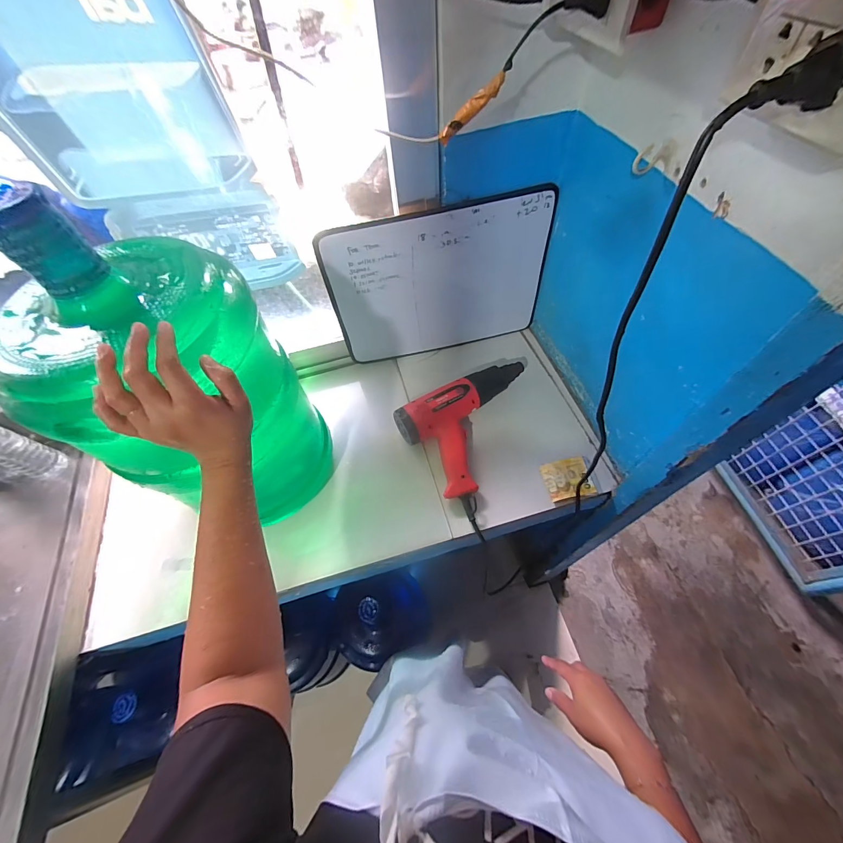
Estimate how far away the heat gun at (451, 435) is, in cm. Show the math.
Edge pixels: (398, 429), (525, 366)
True span ~ 25.0 cm
Span in the image = sqrt((525 - 398)**2 + (429 - 366)**2) = 142 px
Focal length ~ 360 px
Distance = focal length * true span / span in the image = 360 * 25.0 / 142 = 63.4 cm
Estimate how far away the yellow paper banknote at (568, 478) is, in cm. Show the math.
Edge pixels: (541, 477), (586, 466)
True span ~ 7.7 cm
Span in the image = sqrt((586 - 541)**2 + (477 - 466)**2) = 46 px
Distance = focal length * true span / span in the image = 360 * 7.7 / 46 = 60.3 cm
